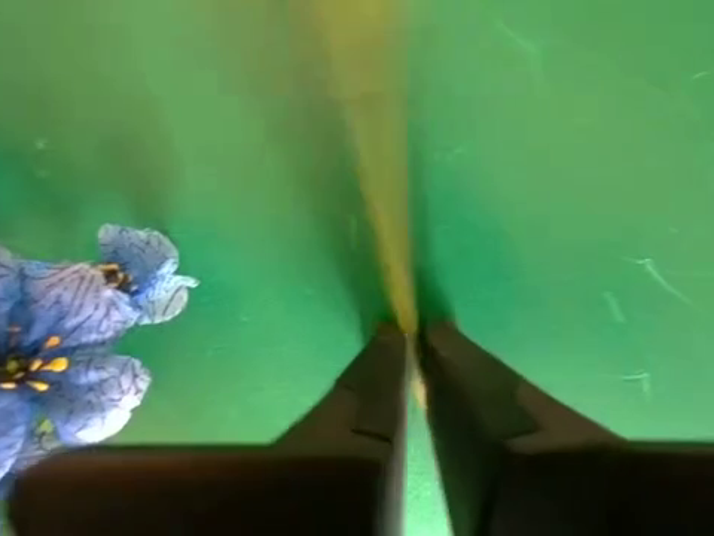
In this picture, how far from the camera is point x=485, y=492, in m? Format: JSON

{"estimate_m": 0.067}

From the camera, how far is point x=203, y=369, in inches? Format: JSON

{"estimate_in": 4.1}

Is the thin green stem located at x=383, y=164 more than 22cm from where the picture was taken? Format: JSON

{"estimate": false}

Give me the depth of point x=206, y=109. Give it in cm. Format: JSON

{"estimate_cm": 9.2}

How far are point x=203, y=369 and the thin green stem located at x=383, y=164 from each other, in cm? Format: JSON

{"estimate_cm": 5.8}

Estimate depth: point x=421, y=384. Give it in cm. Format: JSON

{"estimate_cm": 10.2}

